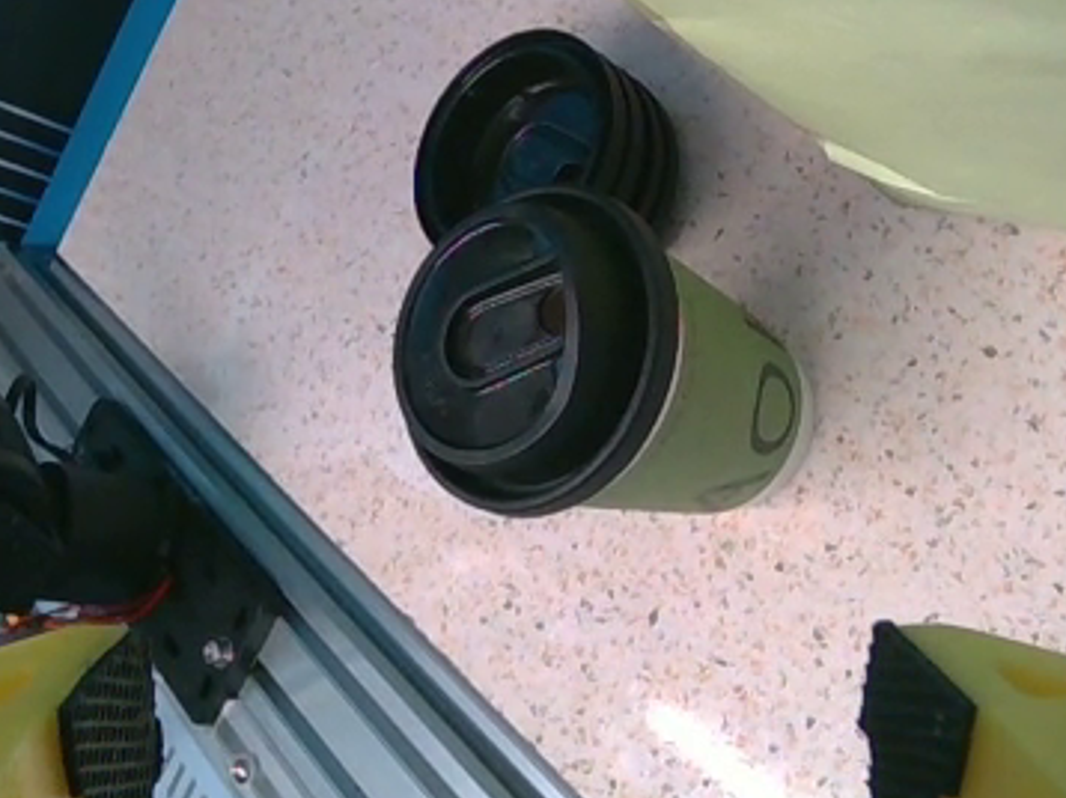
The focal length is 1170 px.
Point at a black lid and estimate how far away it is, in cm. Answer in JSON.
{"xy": [534, 346], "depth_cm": 29.4}
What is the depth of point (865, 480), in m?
0.350
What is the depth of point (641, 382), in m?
0.281
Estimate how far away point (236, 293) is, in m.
0.599
